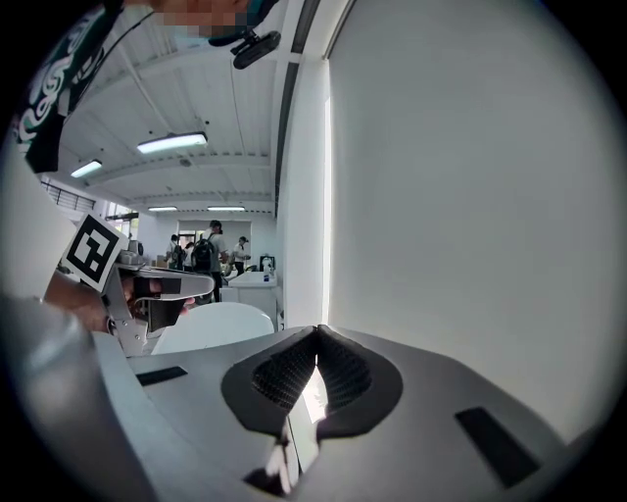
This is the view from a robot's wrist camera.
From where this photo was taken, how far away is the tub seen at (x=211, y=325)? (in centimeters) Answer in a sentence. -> Seen from the camera, the tub seen at (x=211, y=325) lies at a depth of 95.5 centimeters.
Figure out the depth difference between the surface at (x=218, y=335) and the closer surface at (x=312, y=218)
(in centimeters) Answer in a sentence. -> Taking the surface at (x=312, y=218) as the reference, the surface at (x=218, y=335) is farther away by 33.7 centimeters.
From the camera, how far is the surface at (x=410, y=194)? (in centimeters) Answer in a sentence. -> From the look of it, the surface at (x=410, y=194) is 25.0 centimeters from the camera.
